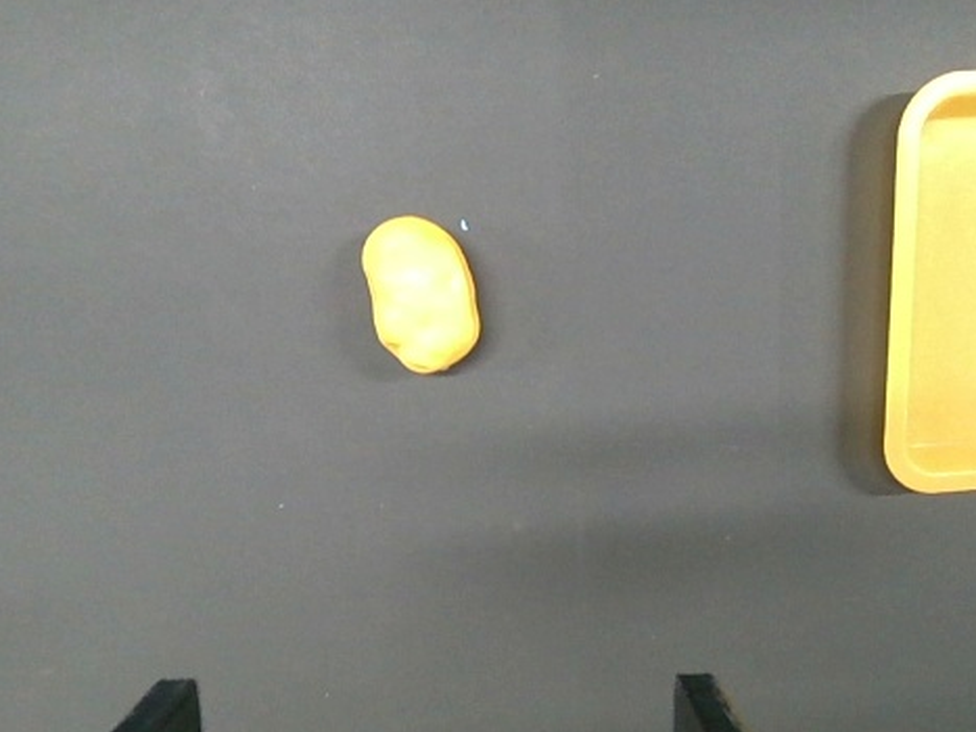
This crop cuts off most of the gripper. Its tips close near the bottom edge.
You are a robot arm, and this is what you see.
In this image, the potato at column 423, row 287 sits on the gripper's left.
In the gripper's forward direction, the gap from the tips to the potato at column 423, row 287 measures 31 cm.
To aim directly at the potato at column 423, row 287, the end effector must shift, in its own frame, up.
